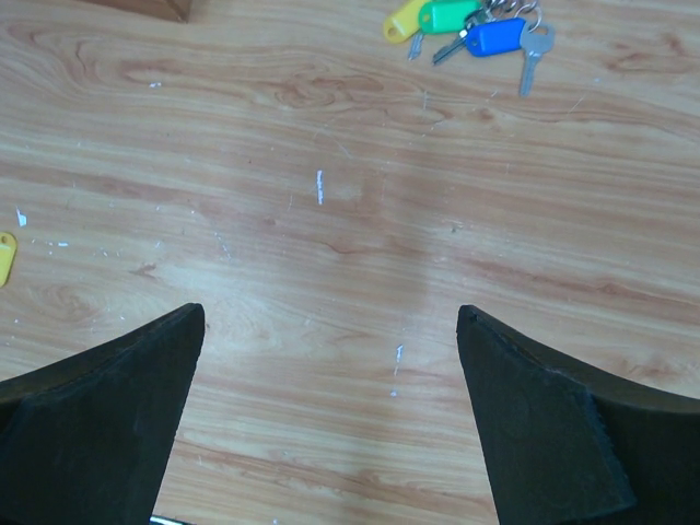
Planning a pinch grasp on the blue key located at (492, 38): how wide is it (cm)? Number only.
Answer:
2.2
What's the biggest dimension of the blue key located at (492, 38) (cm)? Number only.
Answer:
4.1
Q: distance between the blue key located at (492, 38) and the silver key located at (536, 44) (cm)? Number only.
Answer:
3.3
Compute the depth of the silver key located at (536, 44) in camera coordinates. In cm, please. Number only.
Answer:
30.9
